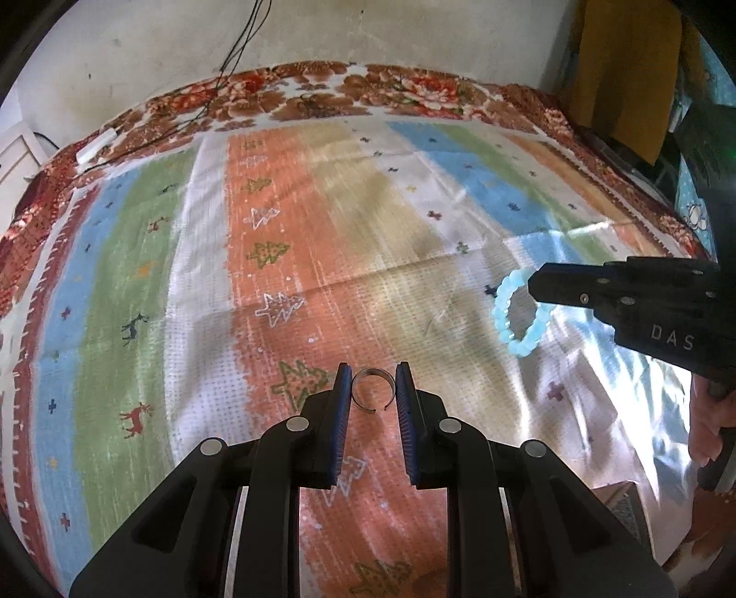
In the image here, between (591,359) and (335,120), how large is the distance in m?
0.601

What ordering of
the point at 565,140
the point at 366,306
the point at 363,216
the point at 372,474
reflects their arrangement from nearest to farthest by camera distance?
1. the point at 372,474
2. the point at 366,306
3. the point at 363,216
4. the point at 565,140

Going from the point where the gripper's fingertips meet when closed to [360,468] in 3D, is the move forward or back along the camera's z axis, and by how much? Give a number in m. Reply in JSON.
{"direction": "forward", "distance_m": 0.029}

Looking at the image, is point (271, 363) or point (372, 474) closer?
point (372, 474)

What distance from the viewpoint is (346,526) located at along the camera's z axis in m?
0.134

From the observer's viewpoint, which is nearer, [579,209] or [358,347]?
[358,347]

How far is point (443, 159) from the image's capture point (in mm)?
426

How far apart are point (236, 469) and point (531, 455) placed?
82 mm

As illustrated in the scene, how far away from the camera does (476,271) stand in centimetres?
27.2

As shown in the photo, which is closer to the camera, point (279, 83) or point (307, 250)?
point (307, 250)

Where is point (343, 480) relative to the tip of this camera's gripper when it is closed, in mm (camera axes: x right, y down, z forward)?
(-19, 77, 23)

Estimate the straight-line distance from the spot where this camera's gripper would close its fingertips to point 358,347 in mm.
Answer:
83

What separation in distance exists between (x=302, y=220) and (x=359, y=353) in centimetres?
16.7

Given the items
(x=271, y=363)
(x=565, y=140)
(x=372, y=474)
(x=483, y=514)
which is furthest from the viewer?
(x=565, y=140)

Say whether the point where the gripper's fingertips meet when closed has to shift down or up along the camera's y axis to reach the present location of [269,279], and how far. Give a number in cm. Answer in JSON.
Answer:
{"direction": "up", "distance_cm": 5.6}

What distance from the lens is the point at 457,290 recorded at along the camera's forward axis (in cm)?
25.5

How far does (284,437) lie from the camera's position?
7.2cm

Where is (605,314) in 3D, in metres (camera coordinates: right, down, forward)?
(0.095, 0.004, 0.087)

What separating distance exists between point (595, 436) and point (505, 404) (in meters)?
0.103

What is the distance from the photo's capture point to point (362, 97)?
1.940ft

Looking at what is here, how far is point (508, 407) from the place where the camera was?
193 millimetres

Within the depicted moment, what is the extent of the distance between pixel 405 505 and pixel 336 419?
0.376 feet

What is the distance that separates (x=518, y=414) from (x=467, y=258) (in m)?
0.163

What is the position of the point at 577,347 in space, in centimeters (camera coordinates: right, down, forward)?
(20.4, 4.4, 22.7)

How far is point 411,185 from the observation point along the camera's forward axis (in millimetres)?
355

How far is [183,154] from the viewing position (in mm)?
381

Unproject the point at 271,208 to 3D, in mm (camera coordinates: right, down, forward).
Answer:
(-118, -111, 302)
